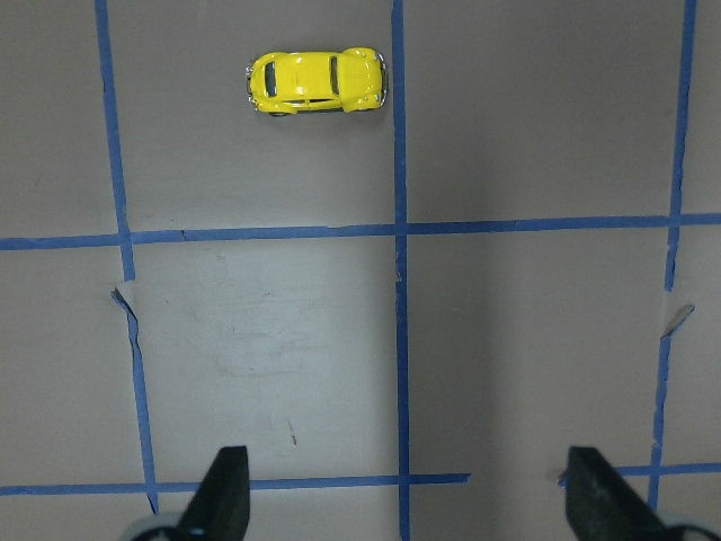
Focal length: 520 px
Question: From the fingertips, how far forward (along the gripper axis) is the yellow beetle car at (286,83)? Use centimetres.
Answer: About 26.8 cm

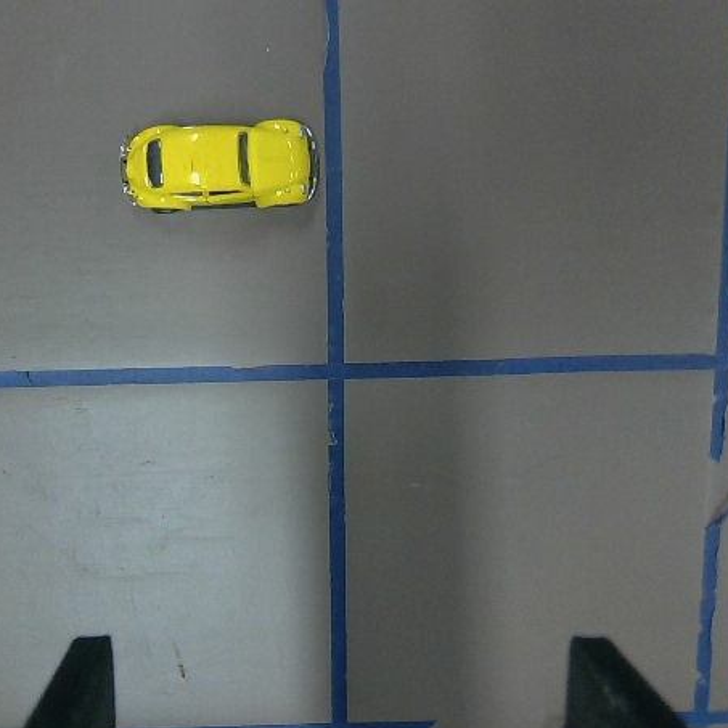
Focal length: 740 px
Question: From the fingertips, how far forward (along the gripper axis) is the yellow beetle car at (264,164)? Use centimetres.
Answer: About 27.5 cm

